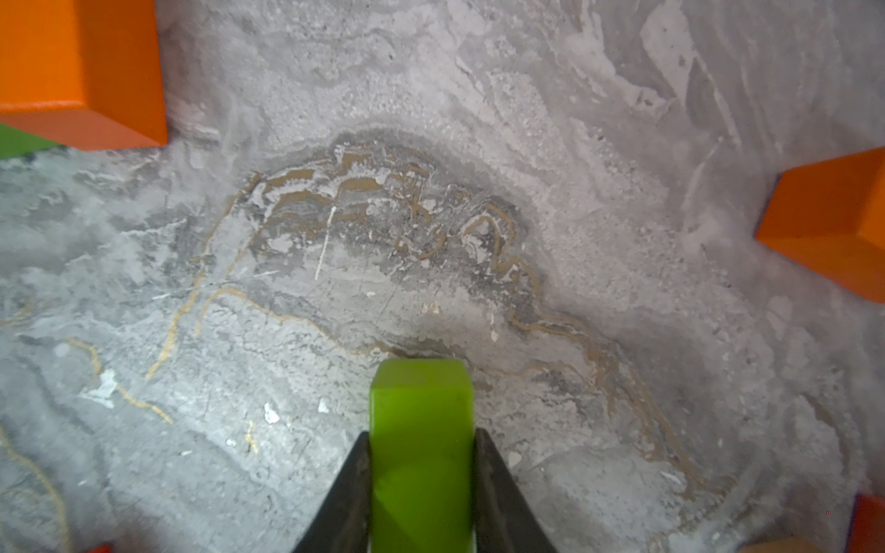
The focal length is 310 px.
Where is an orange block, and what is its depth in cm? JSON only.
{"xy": [81, 85], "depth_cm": 8.1}
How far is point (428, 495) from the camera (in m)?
0.08
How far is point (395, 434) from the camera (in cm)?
8.3
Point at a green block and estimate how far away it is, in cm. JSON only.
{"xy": [422, 390], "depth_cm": 8.5}
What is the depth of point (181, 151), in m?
0.11
